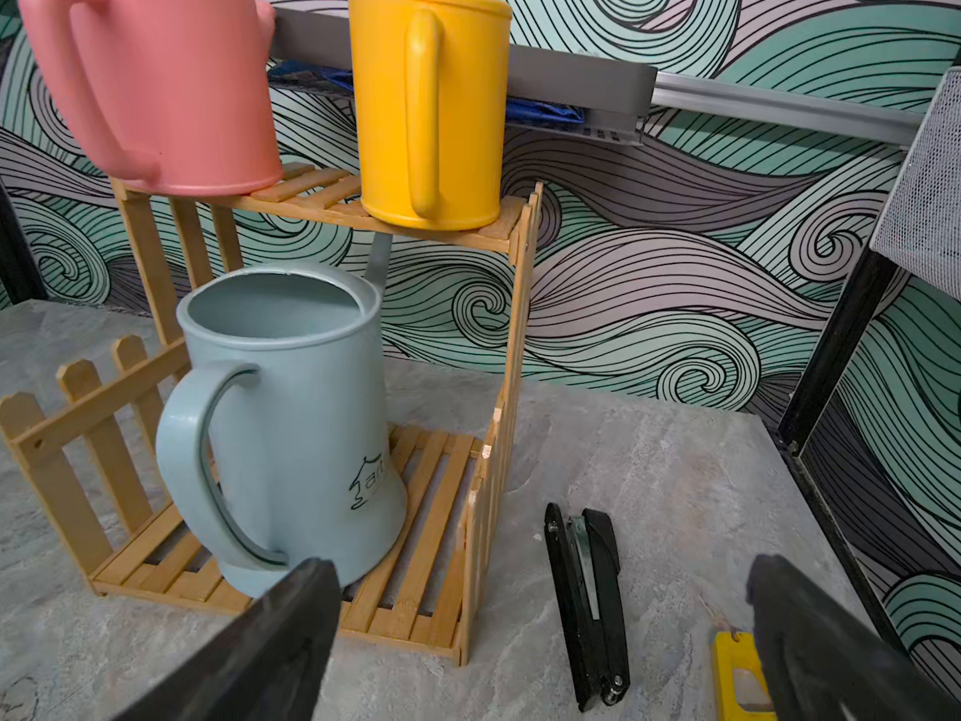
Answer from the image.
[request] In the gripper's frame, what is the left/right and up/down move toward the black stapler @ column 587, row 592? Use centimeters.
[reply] Move 4.2 cm right and 24.9 cm down.
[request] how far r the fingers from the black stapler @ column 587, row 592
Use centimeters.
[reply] About 30.2 cm from the black stapler @ column 587, row 592.
